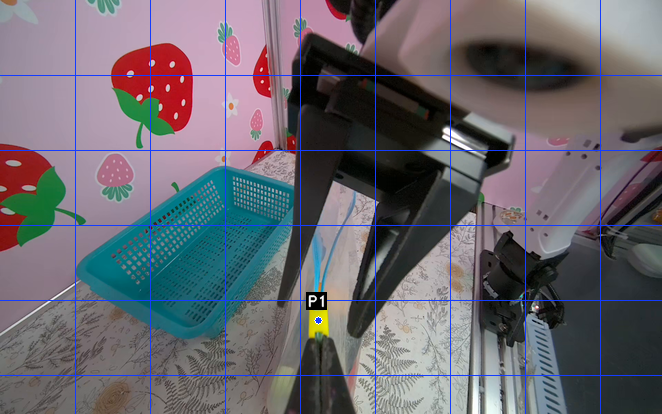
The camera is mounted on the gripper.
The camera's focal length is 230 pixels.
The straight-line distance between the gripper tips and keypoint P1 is 1 cm.
